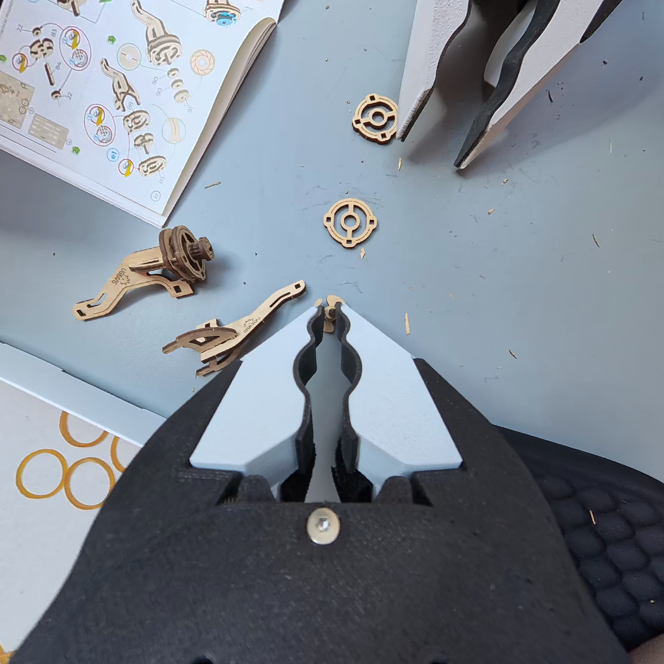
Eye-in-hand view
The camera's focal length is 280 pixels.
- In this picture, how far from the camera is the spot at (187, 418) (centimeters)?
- About 7.5 cm
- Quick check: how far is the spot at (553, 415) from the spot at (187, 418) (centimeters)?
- About 19.1 cm
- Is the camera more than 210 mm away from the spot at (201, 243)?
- No
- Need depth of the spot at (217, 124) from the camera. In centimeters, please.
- About 17.3 cm
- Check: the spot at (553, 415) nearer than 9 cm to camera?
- No
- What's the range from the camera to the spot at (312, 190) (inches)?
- About 6.8 in
